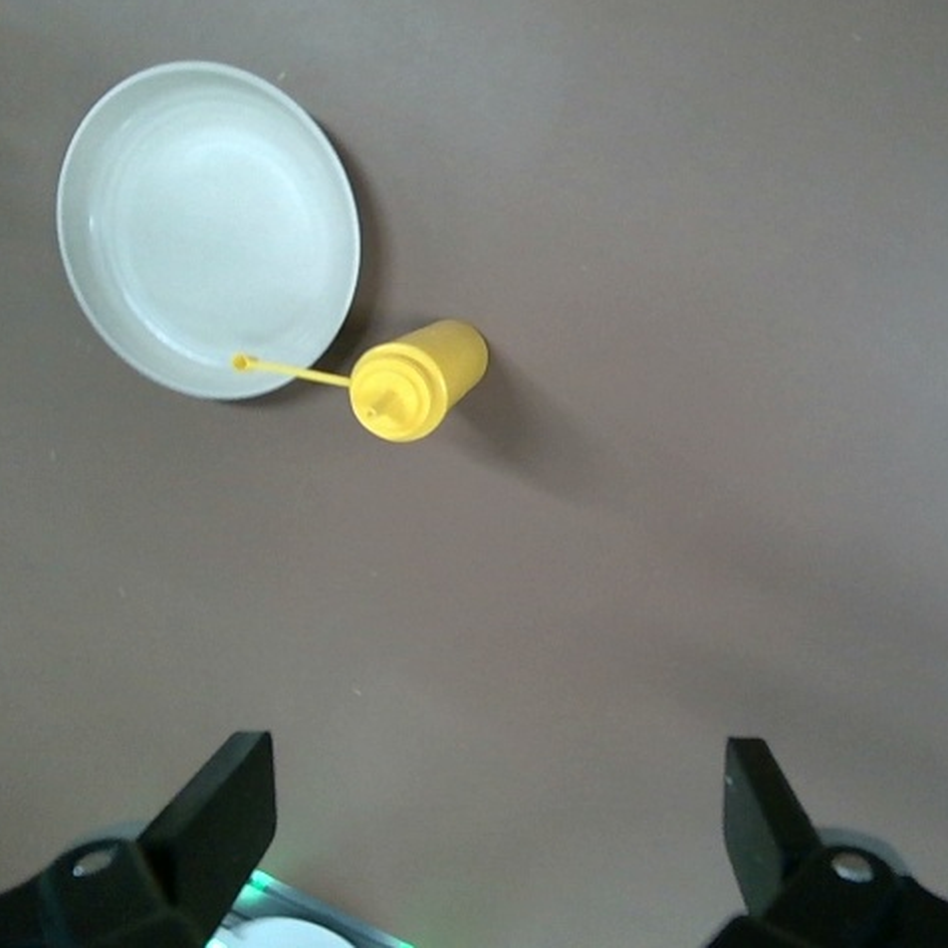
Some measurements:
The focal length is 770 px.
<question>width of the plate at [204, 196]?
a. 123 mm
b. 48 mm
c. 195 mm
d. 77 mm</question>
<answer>c. 195 mm</answer>
